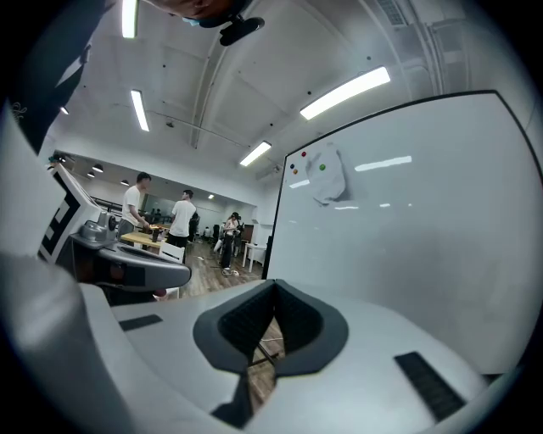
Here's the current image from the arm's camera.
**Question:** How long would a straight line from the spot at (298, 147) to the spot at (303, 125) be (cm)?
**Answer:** 60.6 centimeters

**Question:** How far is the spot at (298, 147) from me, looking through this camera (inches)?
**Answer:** 105.5 inches

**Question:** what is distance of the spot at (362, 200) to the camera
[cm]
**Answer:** 40.2 centimeters

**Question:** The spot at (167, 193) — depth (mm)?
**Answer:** 4033 millimeters

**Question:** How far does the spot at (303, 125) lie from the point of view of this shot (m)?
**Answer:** 2.087 meters

